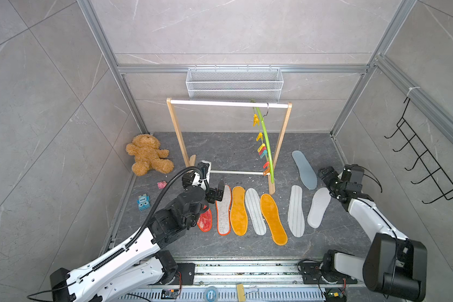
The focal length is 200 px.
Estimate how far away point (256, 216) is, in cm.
89.3
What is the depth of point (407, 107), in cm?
75.8
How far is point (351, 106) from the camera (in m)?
1.089
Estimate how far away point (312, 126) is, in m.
1.250
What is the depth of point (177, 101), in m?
0.707
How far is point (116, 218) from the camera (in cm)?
93.9
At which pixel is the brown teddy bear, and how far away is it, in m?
(145, 149), 1.035 m
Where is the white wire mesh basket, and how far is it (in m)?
(255, 88), 0.955 m
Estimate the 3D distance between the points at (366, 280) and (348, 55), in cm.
89.4
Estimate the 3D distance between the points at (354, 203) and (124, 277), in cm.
69.6
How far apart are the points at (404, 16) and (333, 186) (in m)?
0.716
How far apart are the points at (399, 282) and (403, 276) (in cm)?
1.8
